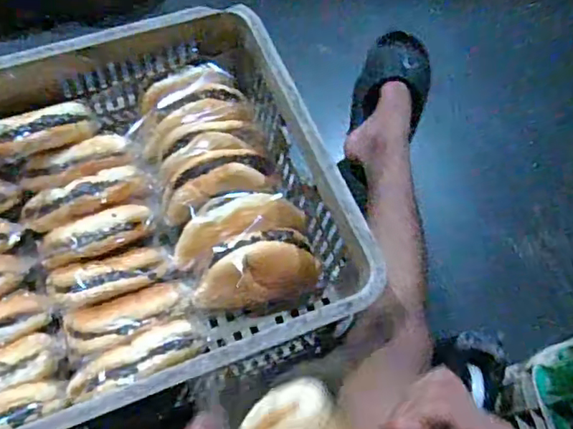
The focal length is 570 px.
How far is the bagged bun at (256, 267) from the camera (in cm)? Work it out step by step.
Edge pixels: (194, 291), (320, 267)
Actual size: about 15.3 cm
Size in the image = sqrt((320 - 194)^2 + (291 - 267)^2) = 128 px
Depth = focal length * actual size / size in the image = 570 * 15.3 / 128 = 68.1 cm
